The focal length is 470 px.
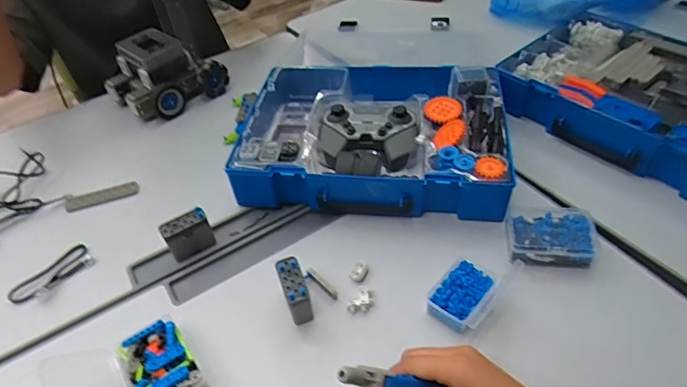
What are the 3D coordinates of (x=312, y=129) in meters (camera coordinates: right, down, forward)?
(-0.047, -0.098, 0.727)

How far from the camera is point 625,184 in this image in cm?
60.5

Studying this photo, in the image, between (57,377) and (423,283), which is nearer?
(57,377)

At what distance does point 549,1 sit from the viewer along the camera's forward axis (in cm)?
87.0

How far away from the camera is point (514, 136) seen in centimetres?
69.6

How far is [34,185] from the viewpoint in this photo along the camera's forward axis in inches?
28.12

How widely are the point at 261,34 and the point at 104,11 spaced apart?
1571mm

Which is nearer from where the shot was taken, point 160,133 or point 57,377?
point 57,377

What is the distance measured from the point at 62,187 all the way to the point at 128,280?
235 mm

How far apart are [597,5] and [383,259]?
0.614 metres

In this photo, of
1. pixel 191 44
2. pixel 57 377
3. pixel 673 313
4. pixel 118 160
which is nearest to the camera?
pixel 57 377

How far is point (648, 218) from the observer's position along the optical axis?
0.589 m

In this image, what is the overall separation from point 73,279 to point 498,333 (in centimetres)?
50.2

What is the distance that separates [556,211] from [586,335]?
0.145 meters

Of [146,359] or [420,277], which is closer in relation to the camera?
[146,359]

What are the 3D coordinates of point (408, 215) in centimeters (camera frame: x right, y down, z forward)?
(8.3, 2.8, 59.9)

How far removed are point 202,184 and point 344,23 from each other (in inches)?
20.55

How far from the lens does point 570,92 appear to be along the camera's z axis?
2.166 ft

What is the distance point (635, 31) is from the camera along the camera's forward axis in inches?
29.96

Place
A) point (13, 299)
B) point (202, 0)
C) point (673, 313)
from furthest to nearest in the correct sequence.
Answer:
point (202, 0) > point (13, 299) > point (673, 313)

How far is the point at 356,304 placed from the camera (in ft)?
1.711

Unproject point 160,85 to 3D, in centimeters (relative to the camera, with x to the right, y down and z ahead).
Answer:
(-30.4, -17.8, 78.1)

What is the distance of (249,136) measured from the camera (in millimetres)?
654
